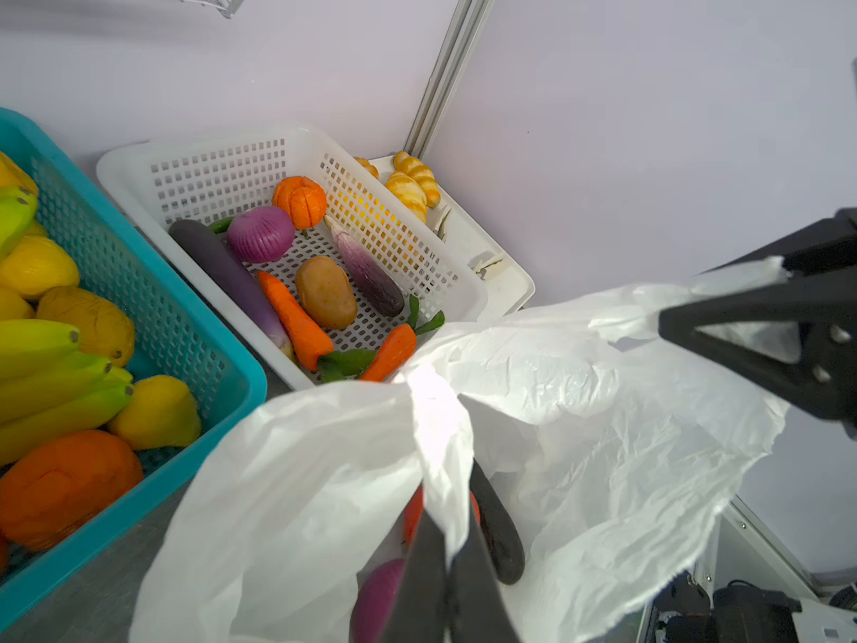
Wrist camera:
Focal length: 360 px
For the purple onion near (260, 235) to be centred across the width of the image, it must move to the right.
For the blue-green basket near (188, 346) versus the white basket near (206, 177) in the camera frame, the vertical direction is down.
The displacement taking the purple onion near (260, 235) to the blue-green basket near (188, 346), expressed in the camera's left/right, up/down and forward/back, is 0.8 cm to the left, 11.1 cm down and 10.6 cm back.
